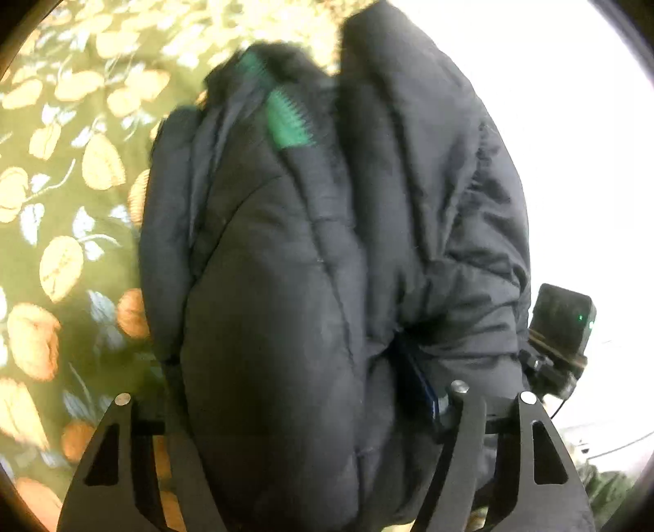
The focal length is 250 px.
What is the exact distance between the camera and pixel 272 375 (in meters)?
0.064

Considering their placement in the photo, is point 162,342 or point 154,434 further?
point 162,342

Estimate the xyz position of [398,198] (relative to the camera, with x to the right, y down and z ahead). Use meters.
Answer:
(0.031, -0.031, 0.101)

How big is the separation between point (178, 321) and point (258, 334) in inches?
1.53

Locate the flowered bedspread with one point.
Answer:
(61, 205)

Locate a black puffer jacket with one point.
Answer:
(327, 229)

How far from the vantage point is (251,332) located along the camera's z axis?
0.068 metres

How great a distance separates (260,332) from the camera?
0.222 ft

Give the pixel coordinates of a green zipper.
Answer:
[286,119]

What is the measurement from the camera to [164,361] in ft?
0.261

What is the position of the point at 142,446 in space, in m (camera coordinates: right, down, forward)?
(-0.061, 0.059, 0.052)

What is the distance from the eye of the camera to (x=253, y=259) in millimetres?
74

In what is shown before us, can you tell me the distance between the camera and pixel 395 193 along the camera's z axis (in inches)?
3.94

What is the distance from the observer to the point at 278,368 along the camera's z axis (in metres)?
0.065

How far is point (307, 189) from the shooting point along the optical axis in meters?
0.085

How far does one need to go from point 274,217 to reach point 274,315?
0.031m

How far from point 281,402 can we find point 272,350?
1.5 cm

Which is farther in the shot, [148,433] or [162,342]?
[162,342]

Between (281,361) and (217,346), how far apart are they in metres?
0.021
